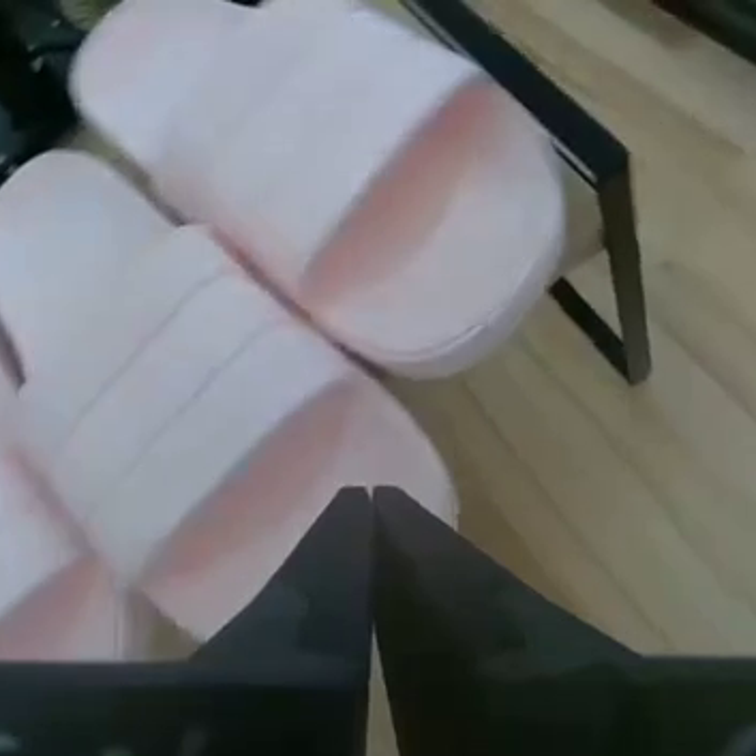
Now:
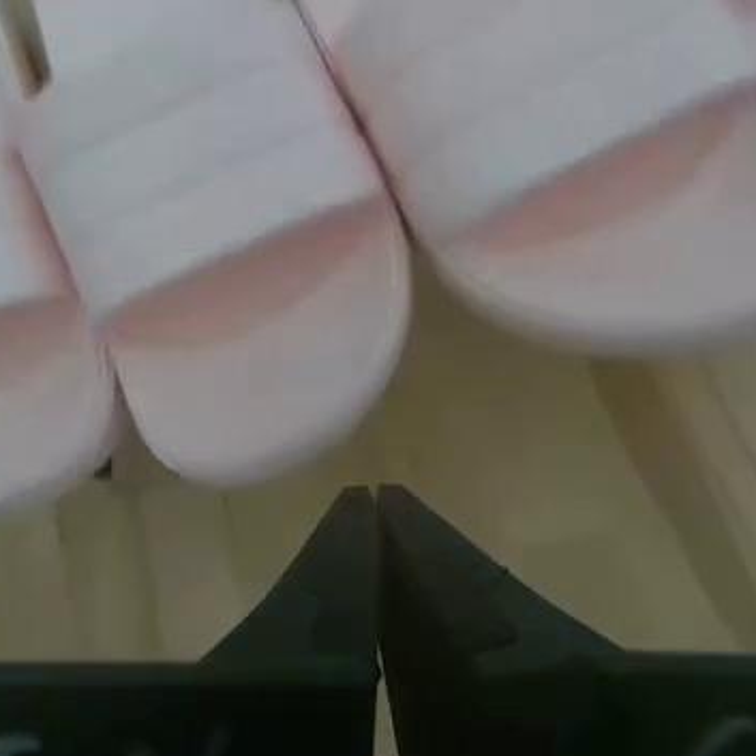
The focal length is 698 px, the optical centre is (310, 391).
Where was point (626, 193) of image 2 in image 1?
[264, 507]
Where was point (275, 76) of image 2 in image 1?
out of view
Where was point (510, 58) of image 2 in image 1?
[121, 432]
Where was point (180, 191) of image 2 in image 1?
out of view
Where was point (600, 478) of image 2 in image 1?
hidden
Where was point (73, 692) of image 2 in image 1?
on the gripper
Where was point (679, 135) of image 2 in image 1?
[284, 450]
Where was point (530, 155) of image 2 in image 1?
[155, 515]
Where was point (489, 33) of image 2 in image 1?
[101, 413]
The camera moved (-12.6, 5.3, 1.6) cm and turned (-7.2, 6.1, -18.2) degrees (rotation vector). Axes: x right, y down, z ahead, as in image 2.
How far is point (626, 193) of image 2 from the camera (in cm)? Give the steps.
Same point in image 1: (264, 507)
Lens distortion: small
Corrected for the turn = (264, 507) rotated by (7.2, -6.1, 18.2) degrees = (170, 389)
Shift in x = 170 - 626 = -456 px
Pixels from centre = 170 - 310 = -140 px
Depth = (focal length * move right - pixels from centre * move ahead) / shift = (698 * (-12.6) - (-140) * 1.6) / (-456) = (-8794.8 - (-224)) / (-456) = -8570.8 / (-456) = 18.8 cm
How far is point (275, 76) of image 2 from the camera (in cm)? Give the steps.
Same point in image 1: out of view, so can't triangulate
Depth ~ 19.7 cm
